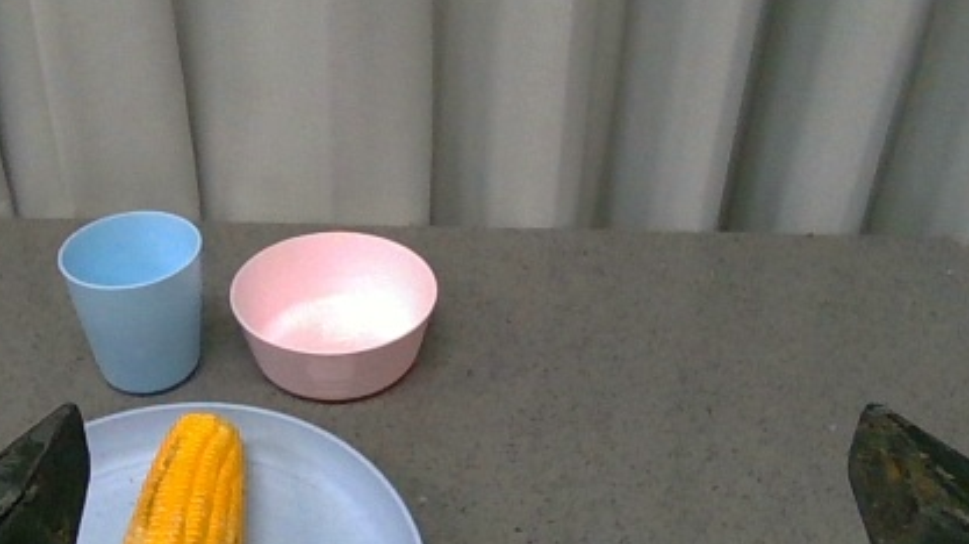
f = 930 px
> Grasp planning: width of the cup near [103, 261], in cm?
6.7 cm
> What's the physical length of the cup near [103, 261], in cm?
10.2 cm
> Teleop here, how wide is the bowl near [331, 308] so I can set the jaws, in cm?
11.3 cm
